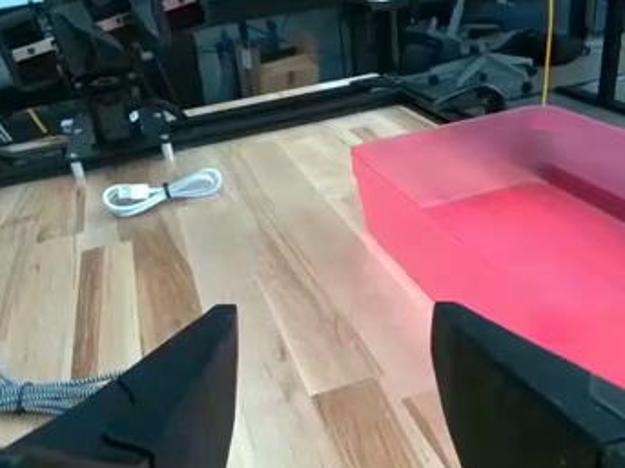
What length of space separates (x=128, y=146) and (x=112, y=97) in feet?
0.198

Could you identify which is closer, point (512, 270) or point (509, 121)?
point (512, 270)

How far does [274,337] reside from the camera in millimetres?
378

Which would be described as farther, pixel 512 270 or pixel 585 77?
pixel 585 77

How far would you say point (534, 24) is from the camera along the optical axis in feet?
12.355

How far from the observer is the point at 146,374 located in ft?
0.249

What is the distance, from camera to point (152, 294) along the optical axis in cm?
43.5

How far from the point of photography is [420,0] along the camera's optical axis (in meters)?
2.382

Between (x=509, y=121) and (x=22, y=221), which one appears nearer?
(x=509, y=121)

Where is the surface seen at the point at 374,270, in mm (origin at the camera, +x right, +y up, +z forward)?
(44, -27, 437)

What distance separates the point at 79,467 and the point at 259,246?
0.442m

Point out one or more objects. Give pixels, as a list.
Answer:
- small grey cable (42, 396)

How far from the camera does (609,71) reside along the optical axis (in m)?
3.303

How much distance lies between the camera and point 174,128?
2.456 ft

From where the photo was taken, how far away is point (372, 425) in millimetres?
308

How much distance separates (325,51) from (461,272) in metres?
3.304

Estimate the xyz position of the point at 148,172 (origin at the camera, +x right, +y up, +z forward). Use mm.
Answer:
(-187, 71, 666)

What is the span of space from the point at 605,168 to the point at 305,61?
10.087 ft
